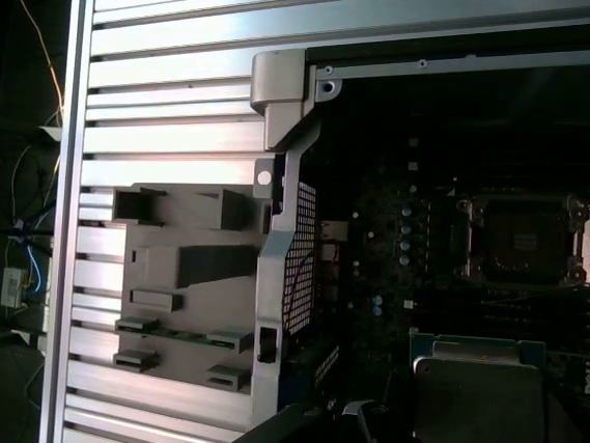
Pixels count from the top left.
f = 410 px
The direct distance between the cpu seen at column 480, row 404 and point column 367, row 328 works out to 0.195 meters.
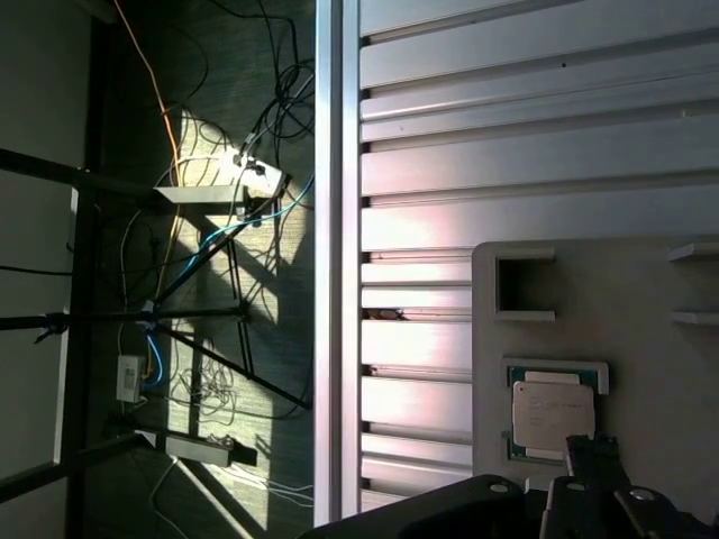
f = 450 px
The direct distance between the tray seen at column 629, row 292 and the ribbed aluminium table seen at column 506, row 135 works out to 0.130 meters.
